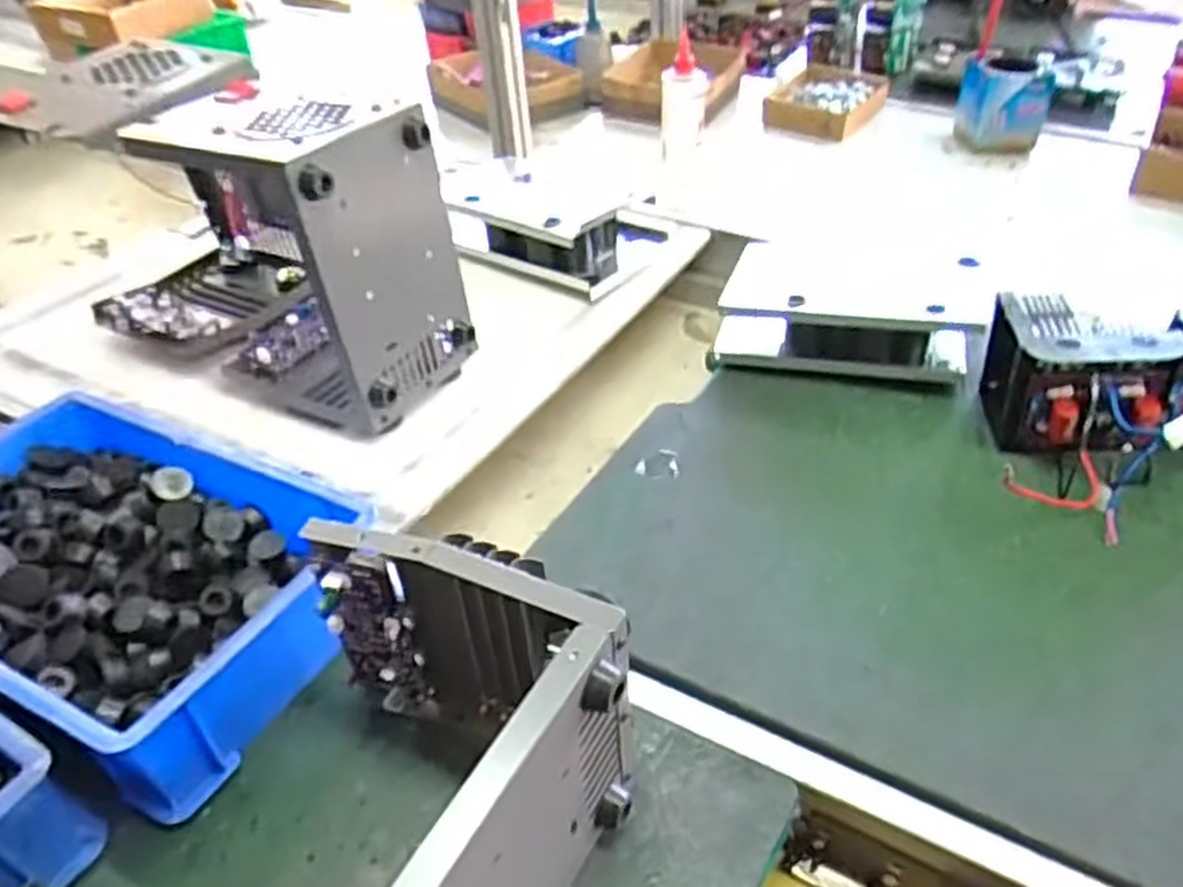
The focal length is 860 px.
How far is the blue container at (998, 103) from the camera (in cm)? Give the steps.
Edges: (956, 102), (1051, 102)
Real size ≈ 12.9 cm
Size in the image = 1051 − 956 = 95 px
Distance from the camera = focal length × real size ÷ size in the image = 860 × 12.9 ÷ 95 = 116.8 cm
